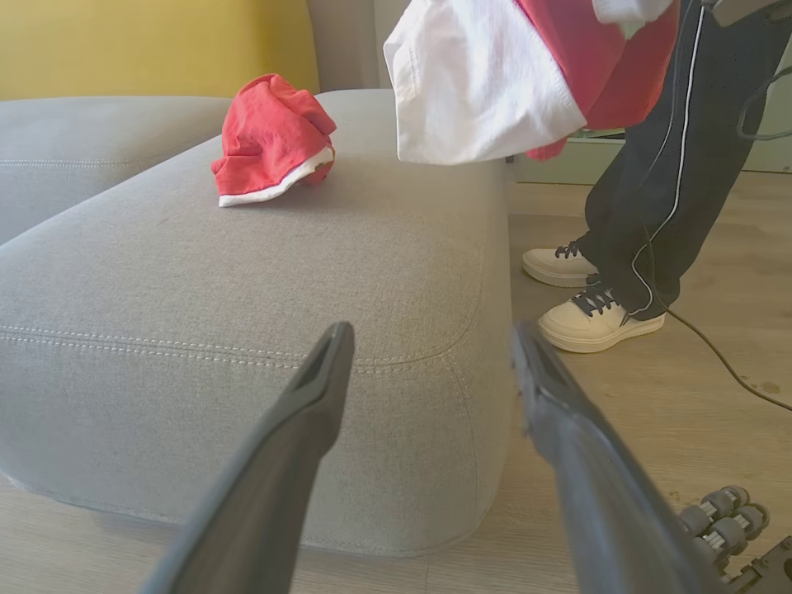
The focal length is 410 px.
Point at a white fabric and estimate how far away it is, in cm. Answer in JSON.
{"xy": [484, 101], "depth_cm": 25.0}
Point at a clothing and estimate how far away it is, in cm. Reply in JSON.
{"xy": [741, 48], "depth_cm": 49.4}
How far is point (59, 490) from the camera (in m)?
0.397
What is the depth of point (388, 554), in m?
0.386
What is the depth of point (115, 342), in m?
0.306
